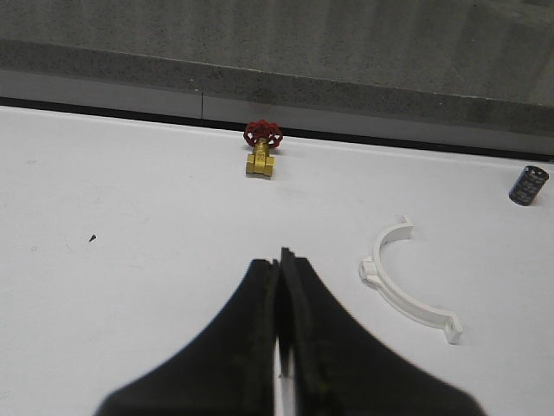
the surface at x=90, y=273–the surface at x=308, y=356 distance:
37 centimeters
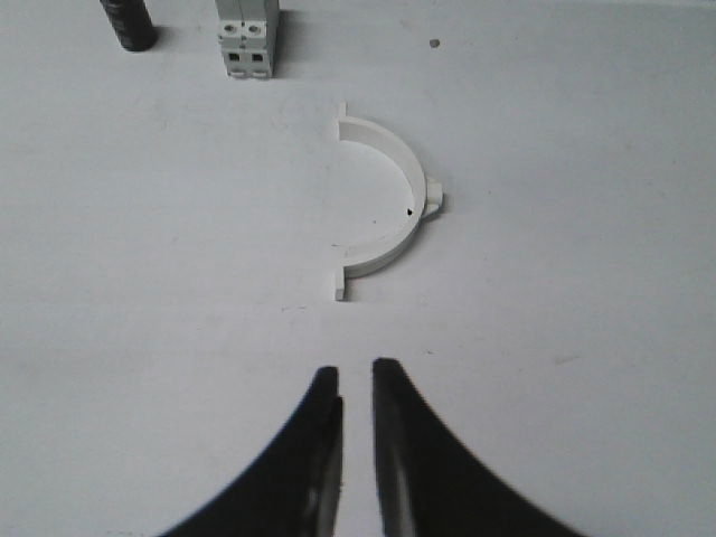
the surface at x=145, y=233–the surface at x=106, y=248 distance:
3 centimeters
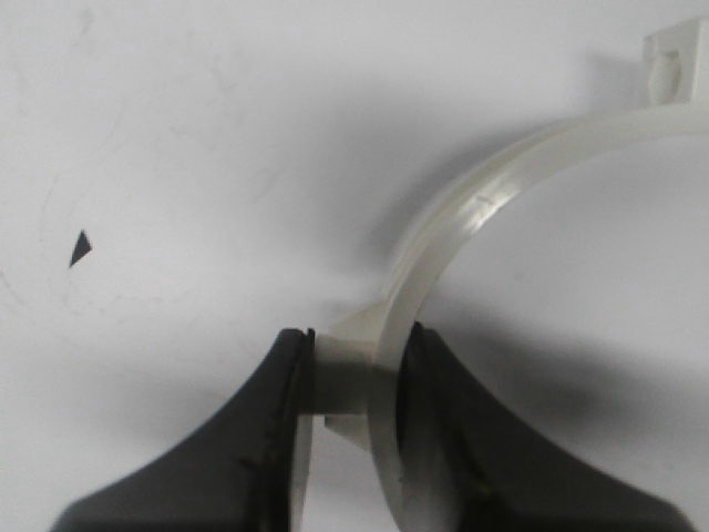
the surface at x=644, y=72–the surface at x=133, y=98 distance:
13 centimeters
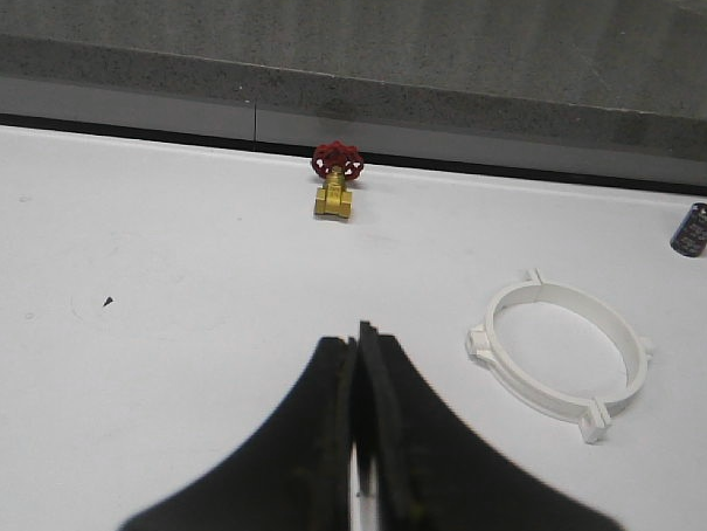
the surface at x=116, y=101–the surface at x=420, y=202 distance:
32 centimeters
